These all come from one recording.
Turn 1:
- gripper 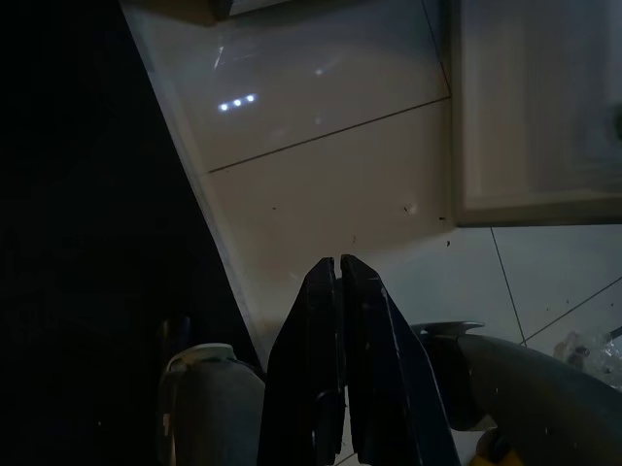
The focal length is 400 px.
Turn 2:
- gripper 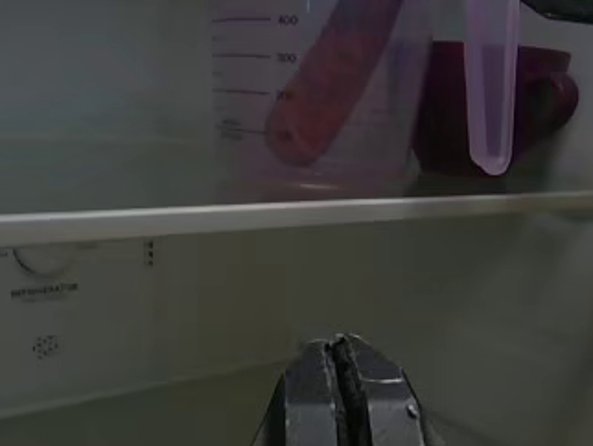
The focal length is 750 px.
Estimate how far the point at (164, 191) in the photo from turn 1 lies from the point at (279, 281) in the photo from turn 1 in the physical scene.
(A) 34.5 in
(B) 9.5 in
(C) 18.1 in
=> B
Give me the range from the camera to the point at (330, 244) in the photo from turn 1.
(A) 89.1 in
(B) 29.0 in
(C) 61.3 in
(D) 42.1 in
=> B
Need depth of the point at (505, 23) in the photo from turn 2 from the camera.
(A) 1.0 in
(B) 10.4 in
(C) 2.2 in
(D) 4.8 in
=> B
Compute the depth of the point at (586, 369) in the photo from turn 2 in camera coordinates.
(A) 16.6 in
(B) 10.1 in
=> A
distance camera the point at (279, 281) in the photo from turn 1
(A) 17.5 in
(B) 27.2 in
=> B
